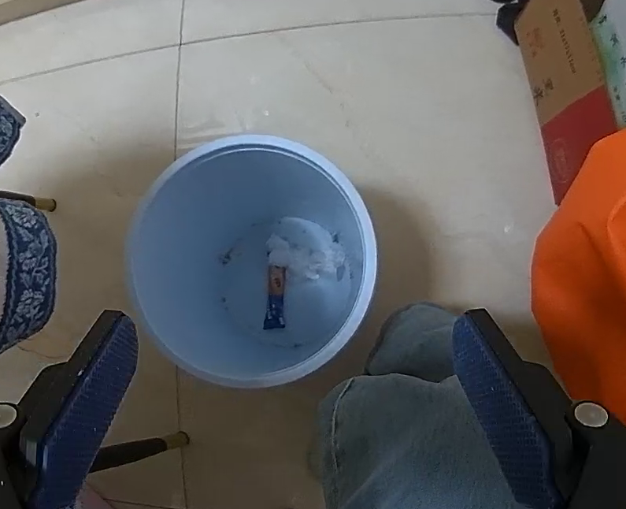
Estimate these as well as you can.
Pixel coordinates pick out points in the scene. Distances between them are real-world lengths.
[request] How much is the distance from pixel (57,417) to pixel (476,87)? Round it. Write numbers in words.
[reply] seventy-nine centimetres
[request] I want to know how far pixel (368,168) is from the camera. Round it. Write numbers in words.
[reply] seventy-three centimetres
[request] How far is it from pixel (111,70) over to pixel (143,50)? Round it. Write numbers in words.
[reply] seven centimetres
[request] Tell me the distance from the viewpoint to pixel (57,417). Round it. Write numbers in words.
[reply] seven centimetres
[request] What distance separates pixel (143,50) from the camera? Round it. Write numbers in words.
[reply] eighty centimetres
[request] Give me the depth of pixel (476,87). Round it. Write numbers in words.
[reply] seventy-three centimetres
[request] Which one is closer to the lens, pixel (111,70) or pixel (6,151), in this image?
[reply] pixel (6,151)
[request] 100 centimetres: is pixel (185,389) farther than that from the camera? (yes/no)
[reply] no
